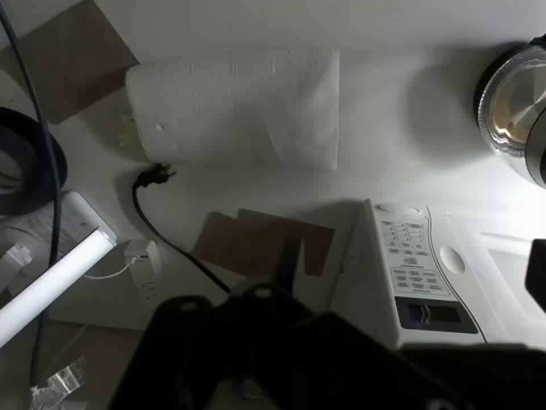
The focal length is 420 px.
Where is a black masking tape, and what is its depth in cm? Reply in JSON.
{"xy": [7, 192], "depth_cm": 60.6}
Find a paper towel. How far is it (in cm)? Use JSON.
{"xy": [242, 110], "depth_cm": 57.7}
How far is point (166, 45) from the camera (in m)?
0.548
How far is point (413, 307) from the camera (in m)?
0.454
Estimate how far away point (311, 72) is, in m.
0.566
